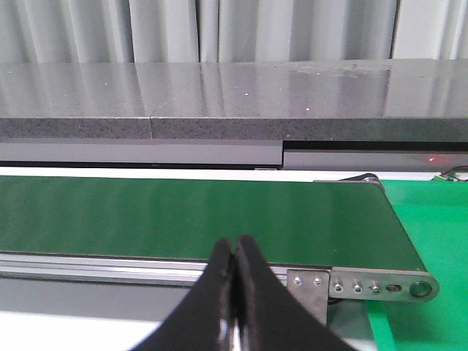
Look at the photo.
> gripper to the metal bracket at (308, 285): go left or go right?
right
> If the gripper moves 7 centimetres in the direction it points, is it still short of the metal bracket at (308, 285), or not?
yes
